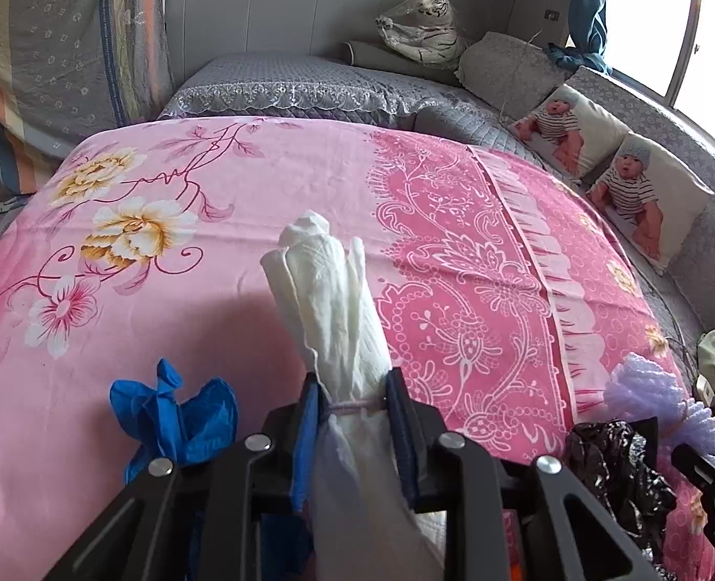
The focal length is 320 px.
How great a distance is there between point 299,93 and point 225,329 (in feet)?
3.62

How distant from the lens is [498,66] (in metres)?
1.36

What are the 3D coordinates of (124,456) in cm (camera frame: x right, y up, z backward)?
(-10.5, -7.4, -10.3)

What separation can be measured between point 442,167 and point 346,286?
0.24 meters

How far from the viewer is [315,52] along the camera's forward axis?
5.295 ft

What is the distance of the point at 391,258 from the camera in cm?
21.0

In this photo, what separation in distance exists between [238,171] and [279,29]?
76.08 inches

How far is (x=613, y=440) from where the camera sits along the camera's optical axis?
101 millimetres

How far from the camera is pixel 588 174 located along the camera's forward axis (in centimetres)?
88.1

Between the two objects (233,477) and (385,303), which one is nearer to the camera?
(233,477)

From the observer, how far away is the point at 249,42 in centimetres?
145.4

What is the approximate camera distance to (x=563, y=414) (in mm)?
154

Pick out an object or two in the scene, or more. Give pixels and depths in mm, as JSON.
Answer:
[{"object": "pink floral bedspread", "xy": [247, 197], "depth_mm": 231}, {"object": "tiger plush", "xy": [421, 29], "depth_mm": 1402}, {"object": "crumpled blue glove", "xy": [179, 412], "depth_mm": 101}]

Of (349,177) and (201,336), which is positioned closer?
(201,336)

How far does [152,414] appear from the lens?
9.2 cm

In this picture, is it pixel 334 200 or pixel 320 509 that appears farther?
pixel 334 200

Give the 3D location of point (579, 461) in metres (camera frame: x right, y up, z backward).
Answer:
(0.108, -0.081, -0.112)

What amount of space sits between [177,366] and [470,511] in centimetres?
14.2
